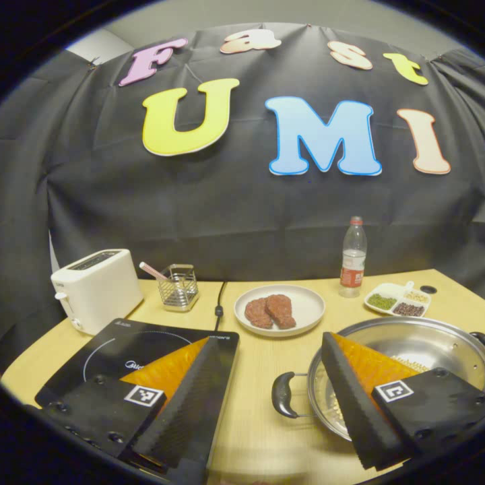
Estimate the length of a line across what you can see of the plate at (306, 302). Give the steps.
Physical span: about 21.5 cm
Edge pixels: (234, 310), (324, 310)
Span in the image = 324 - 234 = 90 px
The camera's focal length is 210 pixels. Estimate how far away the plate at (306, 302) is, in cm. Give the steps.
Depth = focal length * physical span / span in the image = 210 * 21.5 / 90 = 50.2 cm
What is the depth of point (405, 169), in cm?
55.9
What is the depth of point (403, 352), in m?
0.271
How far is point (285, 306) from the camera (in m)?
0.495
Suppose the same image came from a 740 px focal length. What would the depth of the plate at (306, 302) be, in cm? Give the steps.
Depth = focal length * physical span / span in the image = 740 * 21.5 / 90 = 176.8 cm
